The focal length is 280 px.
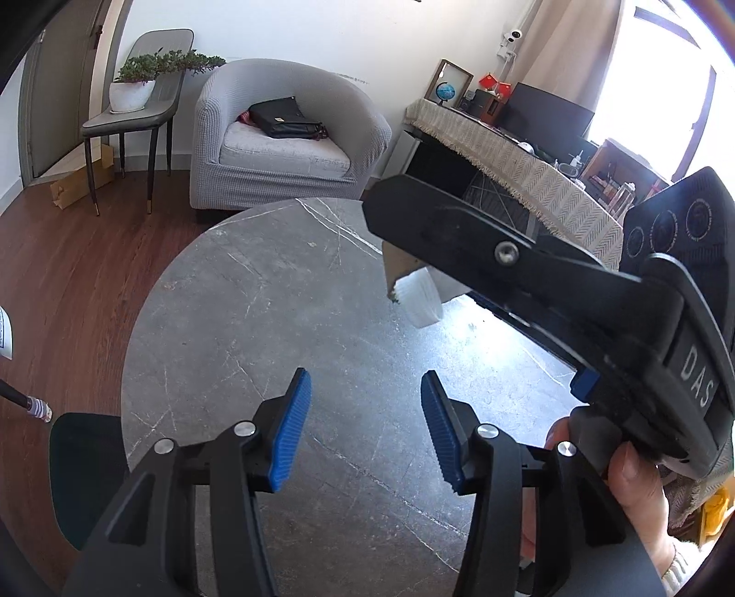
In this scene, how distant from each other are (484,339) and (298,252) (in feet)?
0.65

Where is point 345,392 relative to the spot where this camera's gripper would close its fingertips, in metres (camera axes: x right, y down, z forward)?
(-0.012, 0.022, 0.045)

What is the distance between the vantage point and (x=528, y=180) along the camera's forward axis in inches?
32.14

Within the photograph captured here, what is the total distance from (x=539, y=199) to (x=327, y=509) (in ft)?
3.35

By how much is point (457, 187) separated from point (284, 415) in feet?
5.75

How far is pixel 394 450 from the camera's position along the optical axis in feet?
0.52

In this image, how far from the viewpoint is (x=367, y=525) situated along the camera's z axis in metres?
0.12

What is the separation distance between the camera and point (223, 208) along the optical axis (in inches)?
35.77

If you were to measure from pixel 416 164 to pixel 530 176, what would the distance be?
720mm

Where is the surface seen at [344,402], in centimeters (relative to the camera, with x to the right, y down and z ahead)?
(-1.3, 6.2, 17.0)

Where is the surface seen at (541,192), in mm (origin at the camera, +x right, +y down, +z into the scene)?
(604, -383, 773)

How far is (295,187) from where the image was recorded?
94.0 centimetres

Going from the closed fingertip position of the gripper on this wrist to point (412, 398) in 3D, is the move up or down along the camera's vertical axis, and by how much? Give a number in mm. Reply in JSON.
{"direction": "down", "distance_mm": 32}

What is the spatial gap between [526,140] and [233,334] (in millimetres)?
1623

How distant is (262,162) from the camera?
0.82m

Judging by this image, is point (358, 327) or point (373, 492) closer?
point (373, 492)

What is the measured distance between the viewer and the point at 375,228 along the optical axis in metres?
0.07

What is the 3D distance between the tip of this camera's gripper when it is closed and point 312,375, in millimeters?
57

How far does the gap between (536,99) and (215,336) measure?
177.8 centimetres

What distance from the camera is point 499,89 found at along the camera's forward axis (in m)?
1.22

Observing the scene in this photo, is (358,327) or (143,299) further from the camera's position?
(143,299)

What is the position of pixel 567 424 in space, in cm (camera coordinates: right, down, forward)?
(9.2, 5.5, 9.5)

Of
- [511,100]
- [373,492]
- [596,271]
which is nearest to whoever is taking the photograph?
[596,271]

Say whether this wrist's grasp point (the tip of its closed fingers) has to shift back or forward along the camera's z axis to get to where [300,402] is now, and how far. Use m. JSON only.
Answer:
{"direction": "back", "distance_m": 0.028}

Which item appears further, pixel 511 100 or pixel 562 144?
pixel 511 100

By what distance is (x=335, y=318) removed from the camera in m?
0.21

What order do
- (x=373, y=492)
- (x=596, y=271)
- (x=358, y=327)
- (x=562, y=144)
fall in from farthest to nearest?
(x=562, y=144) → (x=358, y=327) → (x=373, y=492) → (x=596, y=271)
